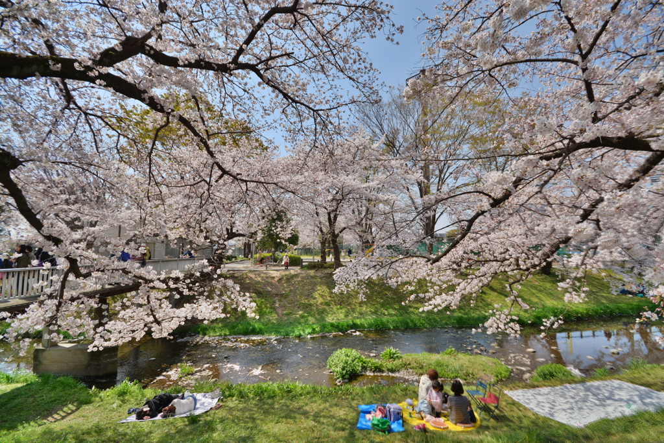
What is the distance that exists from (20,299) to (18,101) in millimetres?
5490

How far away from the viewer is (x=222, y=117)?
6.74 meters

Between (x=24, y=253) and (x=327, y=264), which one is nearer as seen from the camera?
(x=24, y=253)

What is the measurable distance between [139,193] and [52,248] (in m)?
2.54

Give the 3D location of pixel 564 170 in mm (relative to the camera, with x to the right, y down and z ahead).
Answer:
(3258, -709, 4184)

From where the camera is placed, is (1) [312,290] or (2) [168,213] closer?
(2) [168,213]

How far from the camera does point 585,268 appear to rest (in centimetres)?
481

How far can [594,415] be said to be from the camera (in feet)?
17.7

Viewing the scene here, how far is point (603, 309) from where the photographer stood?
1602cm

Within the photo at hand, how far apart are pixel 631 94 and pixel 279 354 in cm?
1127

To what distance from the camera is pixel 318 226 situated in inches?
770

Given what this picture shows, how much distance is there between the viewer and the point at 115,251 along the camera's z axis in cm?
655

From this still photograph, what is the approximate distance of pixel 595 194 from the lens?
16.5 feet

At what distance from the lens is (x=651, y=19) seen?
4277 mm

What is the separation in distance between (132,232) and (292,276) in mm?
11873

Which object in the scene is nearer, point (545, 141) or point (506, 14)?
point (506, 14)

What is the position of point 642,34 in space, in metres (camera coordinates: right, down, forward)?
(4.87, -2.94, 4.68)

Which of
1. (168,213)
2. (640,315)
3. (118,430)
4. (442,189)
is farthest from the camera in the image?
(640,315)

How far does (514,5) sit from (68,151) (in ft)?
26.7

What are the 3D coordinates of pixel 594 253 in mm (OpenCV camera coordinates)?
(4349, 525, 4938)

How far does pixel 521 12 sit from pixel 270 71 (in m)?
3.90

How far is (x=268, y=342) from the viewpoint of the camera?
12508 mm

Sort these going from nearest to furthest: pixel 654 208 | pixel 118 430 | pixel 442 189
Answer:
pixel 654 208 < pixel 118 430 < pixel 442 189
